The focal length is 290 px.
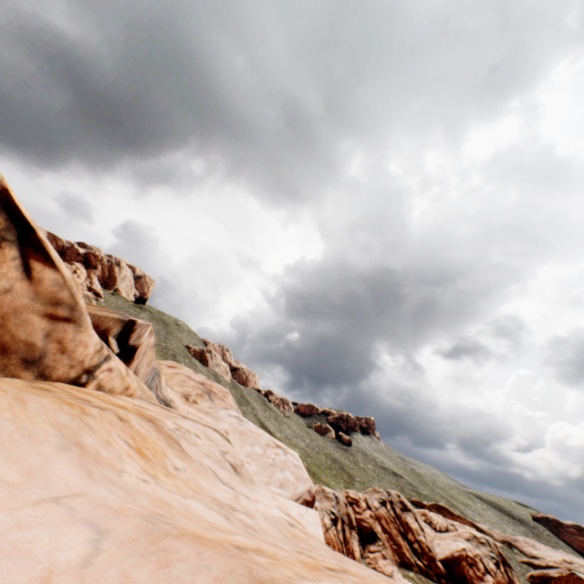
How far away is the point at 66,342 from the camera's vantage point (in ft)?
22.0

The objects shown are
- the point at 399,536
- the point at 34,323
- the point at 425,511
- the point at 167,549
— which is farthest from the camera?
the point at 425,511

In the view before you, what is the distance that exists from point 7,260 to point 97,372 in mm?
3239

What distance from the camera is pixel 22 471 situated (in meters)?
3.16

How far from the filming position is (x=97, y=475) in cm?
388

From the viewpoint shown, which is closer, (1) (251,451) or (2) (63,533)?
(2) (63,533)

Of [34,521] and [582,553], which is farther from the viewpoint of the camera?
[582,553]

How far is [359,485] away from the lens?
64.3m

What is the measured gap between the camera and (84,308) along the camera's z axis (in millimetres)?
7234

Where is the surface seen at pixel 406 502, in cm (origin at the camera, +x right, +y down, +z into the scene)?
(1976, 3629, 5038)

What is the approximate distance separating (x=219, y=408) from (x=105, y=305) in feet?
237

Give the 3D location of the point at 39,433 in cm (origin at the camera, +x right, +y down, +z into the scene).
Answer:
(-329, 185, 381)

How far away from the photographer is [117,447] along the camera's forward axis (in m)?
4.73

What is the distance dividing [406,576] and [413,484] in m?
46.0

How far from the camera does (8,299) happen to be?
573cm

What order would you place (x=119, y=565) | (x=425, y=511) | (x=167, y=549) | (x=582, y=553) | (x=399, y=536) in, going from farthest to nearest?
(x=582, y=553), (x=425, y=511), (x=399, y=536), (x=167, y=549), (x=119, y=565)

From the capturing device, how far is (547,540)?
7406 cm

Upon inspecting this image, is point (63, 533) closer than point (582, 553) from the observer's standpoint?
Yes

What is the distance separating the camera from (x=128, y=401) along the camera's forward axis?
26.1 ft

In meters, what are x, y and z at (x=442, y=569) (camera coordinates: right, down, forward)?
(21.37, 39.55, 41.56)

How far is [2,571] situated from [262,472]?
18337 millimetres

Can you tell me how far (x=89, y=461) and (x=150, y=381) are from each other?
37.1ft

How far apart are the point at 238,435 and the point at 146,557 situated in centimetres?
1932
